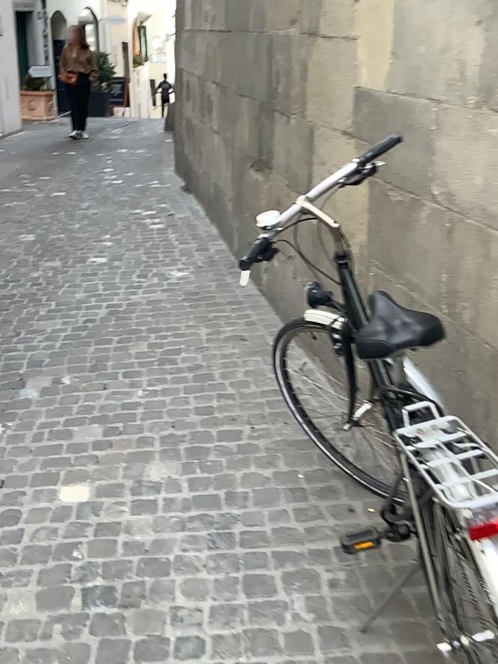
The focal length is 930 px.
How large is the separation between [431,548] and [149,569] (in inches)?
40.2

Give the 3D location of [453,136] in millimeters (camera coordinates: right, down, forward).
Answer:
(571, -547, 2581)

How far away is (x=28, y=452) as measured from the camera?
10.9 feet

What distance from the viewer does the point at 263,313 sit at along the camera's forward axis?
455 cm

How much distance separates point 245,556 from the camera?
265 cm

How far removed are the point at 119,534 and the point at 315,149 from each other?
1.83 meters

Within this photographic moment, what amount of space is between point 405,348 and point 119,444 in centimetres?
177

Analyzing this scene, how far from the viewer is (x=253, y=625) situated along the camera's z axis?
7.77 feet

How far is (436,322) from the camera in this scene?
183cm

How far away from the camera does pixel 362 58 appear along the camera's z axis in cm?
319

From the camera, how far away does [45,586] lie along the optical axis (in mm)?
2548

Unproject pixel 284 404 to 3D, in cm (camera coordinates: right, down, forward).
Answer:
(13, 27, 355)

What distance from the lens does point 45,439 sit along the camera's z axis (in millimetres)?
3400

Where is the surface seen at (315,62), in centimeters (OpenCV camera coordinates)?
(27, -111, 379)

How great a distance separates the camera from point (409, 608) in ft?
7.84
